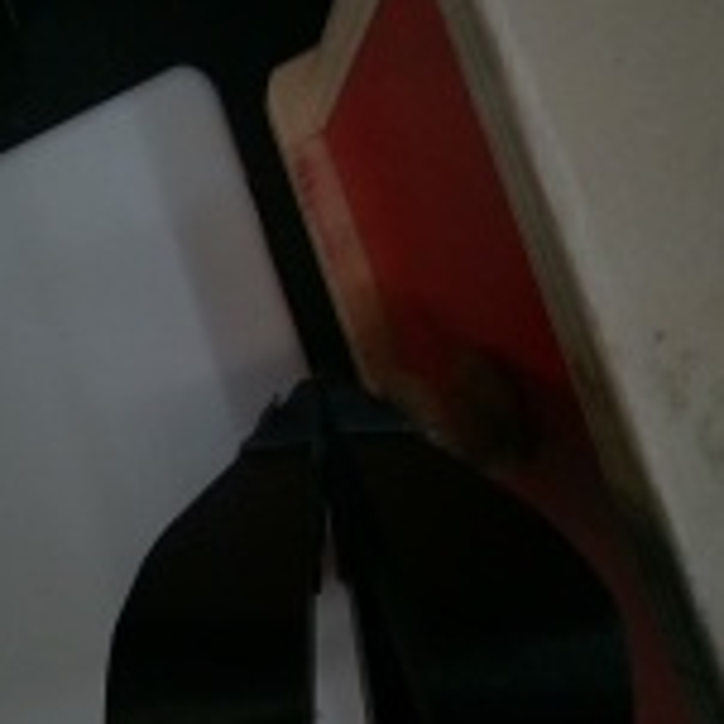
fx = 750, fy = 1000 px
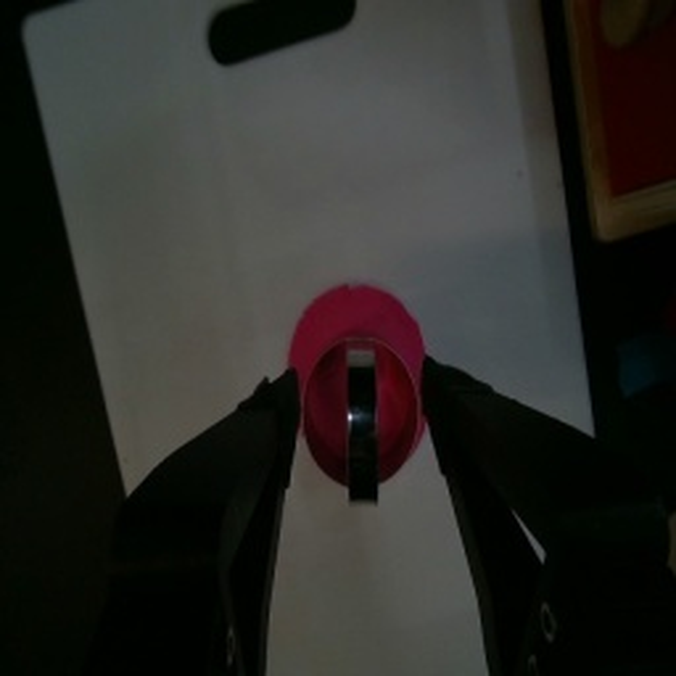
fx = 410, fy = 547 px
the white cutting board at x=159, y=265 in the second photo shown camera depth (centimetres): 23.2
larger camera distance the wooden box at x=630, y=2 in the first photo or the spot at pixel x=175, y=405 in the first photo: spot at pixel x=175, y=405 in the first photo
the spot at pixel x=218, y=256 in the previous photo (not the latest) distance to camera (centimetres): 18.7
